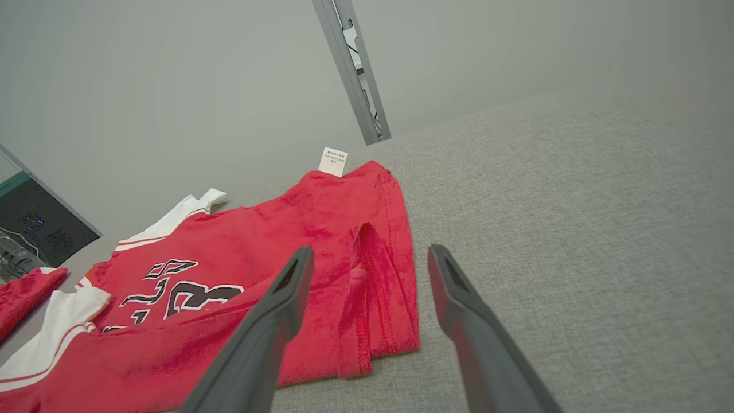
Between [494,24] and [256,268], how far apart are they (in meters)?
0.629

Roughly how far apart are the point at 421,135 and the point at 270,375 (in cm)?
36.0

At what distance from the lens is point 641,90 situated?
30.2 cm

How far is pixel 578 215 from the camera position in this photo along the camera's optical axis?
0.613 feet

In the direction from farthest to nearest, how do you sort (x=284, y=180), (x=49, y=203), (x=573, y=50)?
(x=49, y=203) > (x=573, y=50) > (x=284, y=180)

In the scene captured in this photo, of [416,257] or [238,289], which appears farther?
[238,289]

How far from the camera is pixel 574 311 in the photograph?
14.2 centimetres

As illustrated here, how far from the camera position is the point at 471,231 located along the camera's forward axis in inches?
8.05

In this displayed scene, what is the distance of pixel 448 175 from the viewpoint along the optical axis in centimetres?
27.3

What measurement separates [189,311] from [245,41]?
57.7 centimetres

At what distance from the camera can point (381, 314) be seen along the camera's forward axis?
16.9cm

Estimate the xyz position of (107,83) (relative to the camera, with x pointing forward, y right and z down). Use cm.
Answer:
(64.3, -60.5, -28.8)

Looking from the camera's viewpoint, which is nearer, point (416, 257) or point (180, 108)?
point (416, 257)

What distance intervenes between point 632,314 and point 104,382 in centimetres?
33.2

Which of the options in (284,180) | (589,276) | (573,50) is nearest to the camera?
(589,276)

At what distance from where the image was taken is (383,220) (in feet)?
0.778

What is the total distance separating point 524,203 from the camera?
0.210 m

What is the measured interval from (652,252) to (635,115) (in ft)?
0.620

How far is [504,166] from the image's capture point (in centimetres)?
25.6

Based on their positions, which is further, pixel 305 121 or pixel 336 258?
pixel 305 121

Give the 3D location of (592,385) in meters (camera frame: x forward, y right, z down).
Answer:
(0.118, 0.099, 0.078)

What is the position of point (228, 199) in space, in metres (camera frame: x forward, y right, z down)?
(0.427, -0.205, -0.009)

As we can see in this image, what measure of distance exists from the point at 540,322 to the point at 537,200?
0.099 m
